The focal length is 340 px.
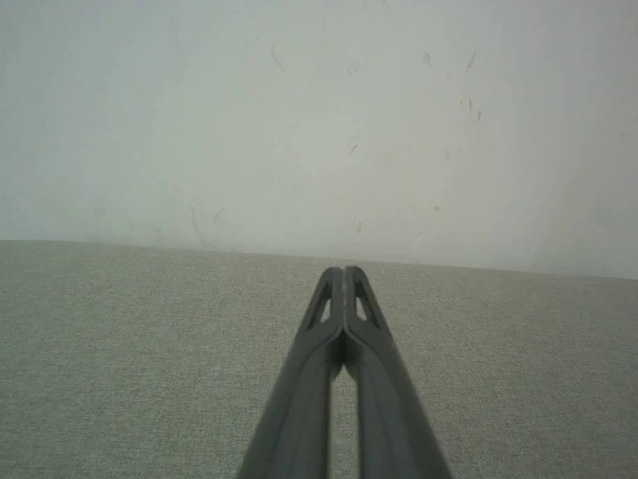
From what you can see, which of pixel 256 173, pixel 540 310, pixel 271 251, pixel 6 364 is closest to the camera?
pixel 6 364

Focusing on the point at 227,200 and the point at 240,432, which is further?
the point at 227,200

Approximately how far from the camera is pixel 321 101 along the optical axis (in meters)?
0.468

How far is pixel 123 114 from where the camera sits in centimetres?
47.8

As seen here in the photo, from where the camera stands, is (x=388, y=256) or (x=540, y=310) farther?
(x=388, y=256)

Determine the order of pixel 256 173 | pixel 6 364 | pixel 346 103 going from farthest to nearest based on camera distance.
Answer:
1. pixel 256 173
2. pixel 346 103
3. pixel 6 364

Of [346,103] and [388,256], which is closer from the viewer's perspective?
[346,103]

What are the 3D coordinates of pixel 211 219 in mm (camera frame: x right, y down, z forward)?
(-171, -32, 557)

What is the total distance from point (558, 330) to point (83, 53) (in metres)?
0.653

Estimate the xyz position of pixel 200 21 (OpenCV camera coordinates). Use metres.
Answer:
(-0.150, -0.272, 0.422)

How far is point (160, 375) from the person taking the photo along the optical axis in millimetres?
248

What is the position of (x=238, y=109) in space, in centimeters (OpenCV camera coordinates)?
(-11.3, -18.0, 47.4)

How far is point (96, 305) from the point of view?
1.030 feet

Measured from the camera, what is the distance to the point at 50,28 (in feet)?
1.401

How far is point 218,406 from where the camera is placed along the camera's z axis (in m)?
0.226

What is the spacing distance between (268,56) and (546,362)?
468 millimetres

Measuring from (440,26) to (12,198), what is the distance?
0.672 meters

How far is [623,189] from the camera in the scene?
20.84 inches

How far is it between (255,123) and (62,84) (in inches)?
10.00

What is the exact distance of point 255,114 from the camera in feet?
1.567

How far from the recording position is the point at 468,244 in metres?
0.581

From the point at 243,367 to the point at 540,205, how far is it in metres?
0.544

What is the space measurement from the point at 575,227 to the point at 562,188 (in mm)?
91
